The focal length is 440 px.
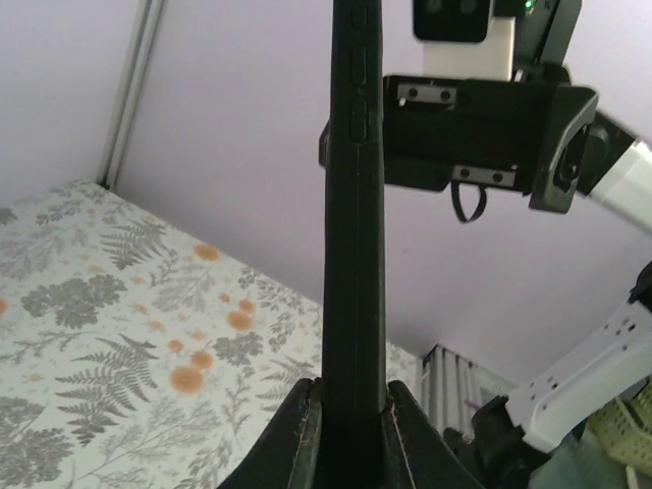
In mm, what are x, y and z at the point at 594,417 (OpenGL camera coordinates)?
(535, -344, -852)

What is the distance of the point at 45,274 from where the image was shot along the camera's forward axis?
0.602 meters

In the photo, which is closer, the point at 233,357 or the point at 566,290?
the point at 233,357

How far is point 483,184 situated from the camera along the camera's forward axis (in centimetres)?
26.8

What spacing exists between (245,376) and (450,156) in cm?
45.0

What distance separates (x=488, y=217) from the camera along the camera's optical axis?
29.65 inches

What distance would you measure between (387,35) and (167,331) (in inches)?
21.61

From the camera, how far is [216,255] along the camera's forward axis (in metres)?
0.809

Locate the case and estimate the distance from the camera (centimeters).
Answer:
(355, 204), 8.9 centimeters

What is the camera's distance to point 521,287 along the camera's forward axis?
790 mm

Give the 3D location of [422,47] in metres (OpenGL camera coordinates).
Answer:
(0.150, 0.307, -0.678)

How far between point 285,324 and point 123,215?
0.345 meters

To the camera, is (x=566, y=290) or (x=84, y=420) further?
(x=566, y=290)

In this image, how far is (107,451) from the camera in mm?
449

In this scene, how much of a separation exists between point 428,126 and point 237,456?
1.392 ft

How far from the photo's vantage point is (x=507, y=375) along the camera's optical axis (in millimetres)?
867

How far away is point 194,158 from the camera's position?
2.722ft

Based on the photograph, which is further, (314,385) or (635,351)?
(635,351)
